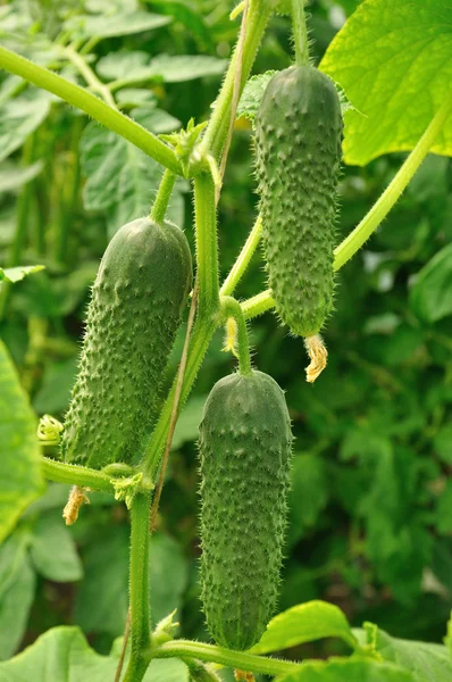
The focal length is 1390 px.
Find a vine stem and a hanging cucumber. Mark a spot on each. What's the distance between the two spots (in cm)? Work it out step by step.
Vine stem: pixel (225, 657), depth ≈ 54.1 cm
Hanging cucumber: pixel (243, 504), depth ≈ 51.6 cm
Gap across the image ≈ 6.3 cm
Depth gap = 54.1 − 51.6 = 2.5 cm
Distance = √(gap across the image² + depth gap²) = √(6.3² + 2.5²) = 6.8 cm
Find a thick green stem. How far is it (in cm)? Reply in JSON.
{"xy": [140, 590], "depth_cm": 53.4}
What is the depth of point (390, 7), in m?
0.611
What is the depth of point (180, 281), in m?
0.530
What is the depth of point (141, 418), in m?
0.525
